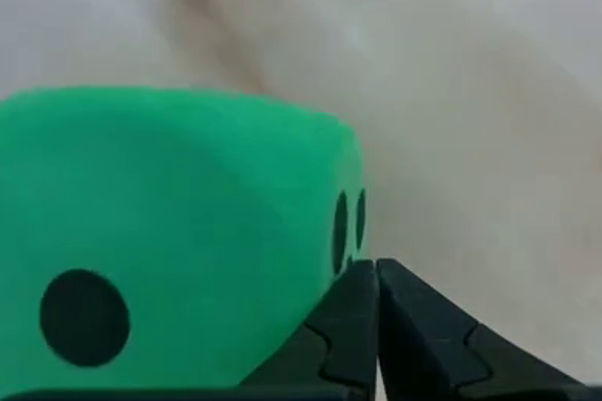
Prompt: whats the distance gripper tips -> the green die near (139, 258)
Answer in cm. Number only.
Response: 5.1

